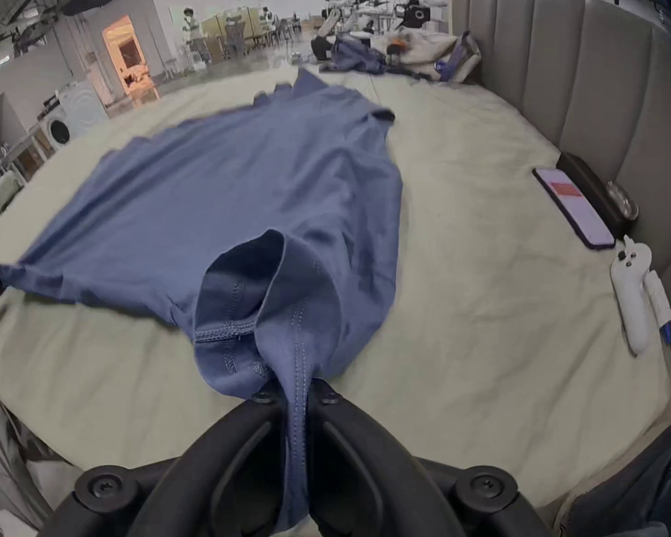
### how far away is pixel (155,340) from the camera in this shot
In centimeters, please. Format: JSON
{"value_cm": 17.4}

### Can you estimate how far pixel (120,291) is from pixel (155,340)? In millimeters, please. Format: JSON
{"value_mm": 67}

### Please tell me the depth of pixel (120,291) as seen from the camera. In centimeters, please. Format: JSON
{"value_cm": 18.6}

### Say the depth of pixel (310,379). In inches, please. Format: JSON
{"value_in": 4.0}

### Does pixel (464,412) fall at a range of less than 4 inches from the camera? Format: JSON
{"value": false}

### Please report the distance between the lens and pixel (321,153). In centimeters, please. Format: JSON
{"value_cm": 30.7}

